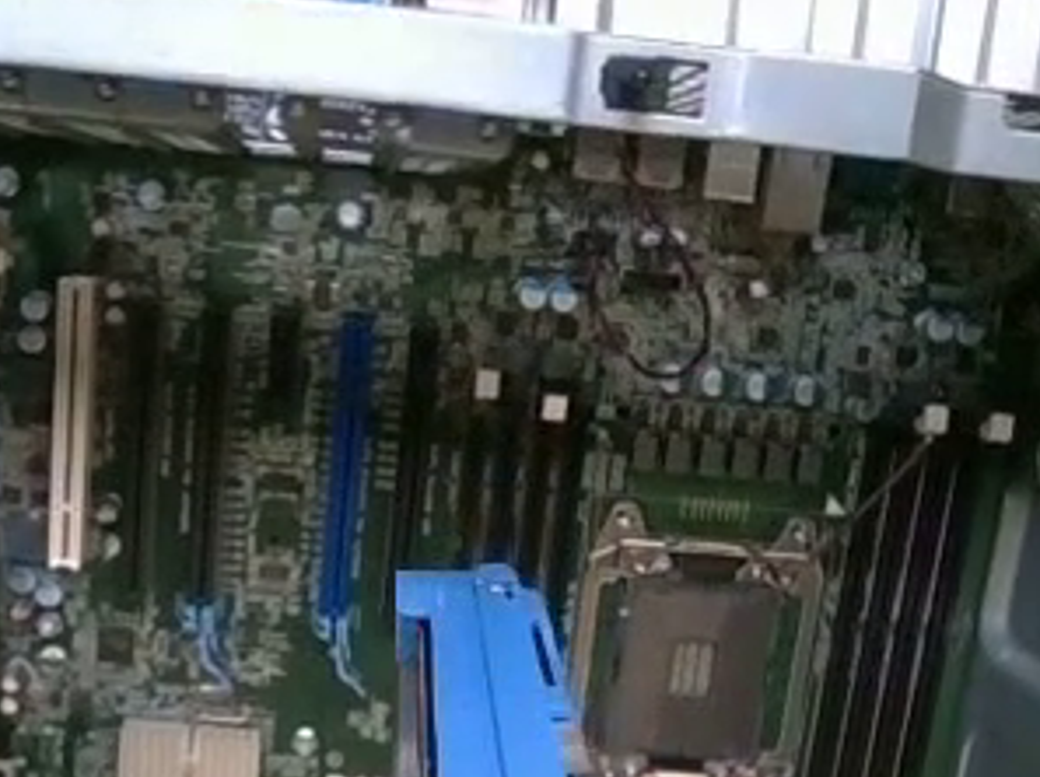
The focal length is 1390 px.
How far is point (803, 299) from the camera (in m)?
0.415
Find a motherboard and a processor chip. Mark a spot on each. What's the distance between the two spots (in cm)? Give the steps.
Motherboard: pixel (267, 386), depth ≈ 41.1 cm
Processor chip: pixel (688, 691), depth ≈ 44.5 cm
Offset across the image ≈ 16.1 cm
Depth offset = 44.5 - 41.1 = 3.4 cm
Distance = √(offset across the image² + depth offset²) = √(16.1² + 3.4²) = 16.5 cm
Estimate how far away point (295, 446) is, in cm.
42.1
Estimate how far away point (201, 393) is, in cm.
41.4
